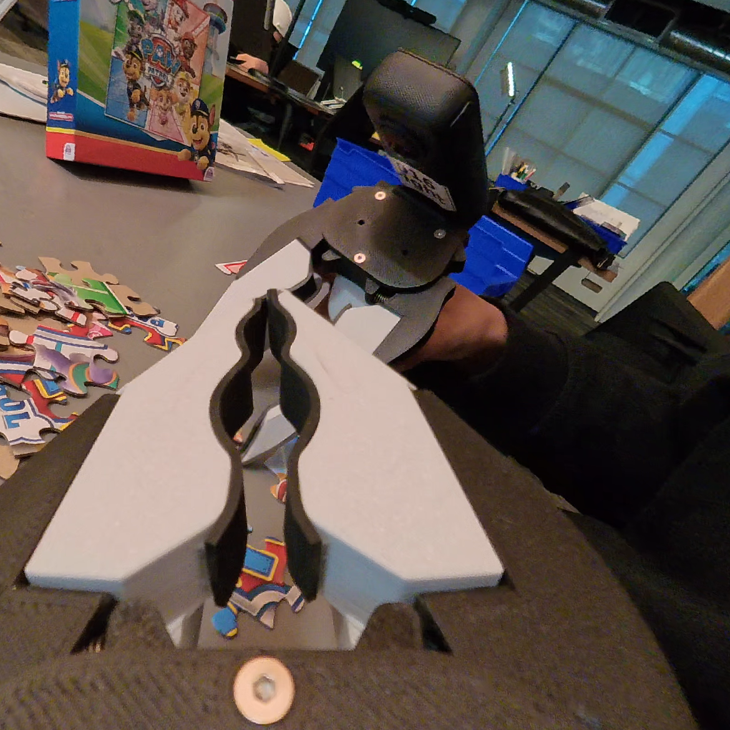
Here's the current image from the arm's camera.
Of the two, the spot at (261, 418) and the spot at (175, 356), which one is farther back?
The spot at (261, 418).
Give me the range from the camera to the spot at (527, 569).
Approximately 0.072m.
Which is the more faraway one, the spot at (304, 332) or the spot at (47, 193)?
The spot at (47, 193).
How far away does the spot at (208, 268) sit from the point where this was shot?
Approximately 0.389m.
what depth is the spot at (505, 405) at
Approximately 0.378m.
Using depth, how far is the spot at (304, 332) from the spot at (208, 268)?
Approximately 0.307m.
